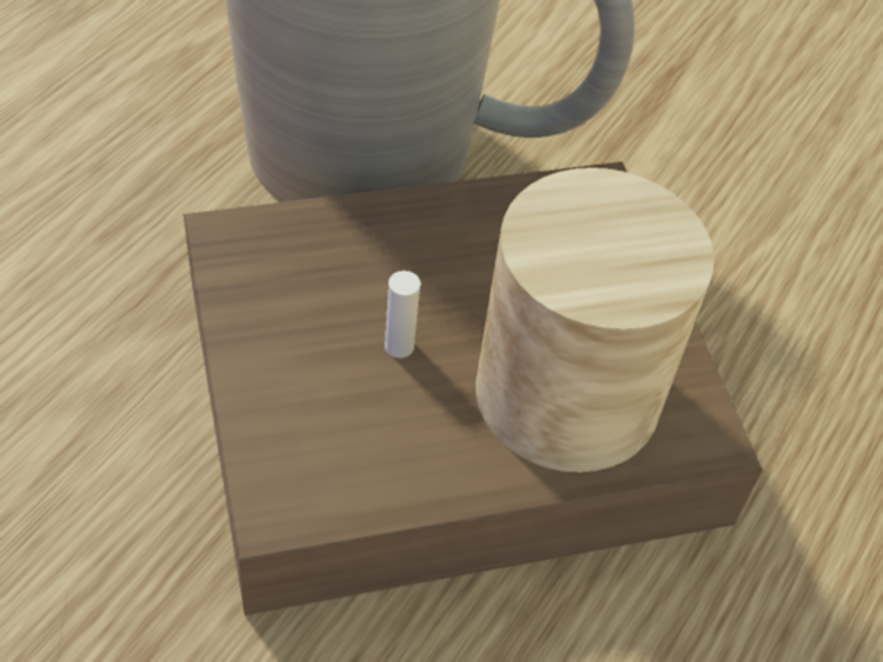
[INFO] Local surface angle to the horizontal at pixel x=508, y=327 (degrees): 90
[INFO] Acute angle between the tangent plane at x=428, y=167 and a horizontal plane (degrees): 86
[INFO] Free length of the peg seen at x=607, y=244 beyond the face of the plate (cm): 5.6
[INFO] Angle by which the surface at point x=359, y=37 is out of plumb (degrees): 2
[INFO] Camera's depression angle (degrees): 52
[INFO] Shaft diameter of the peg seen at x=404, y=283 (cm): 0.7
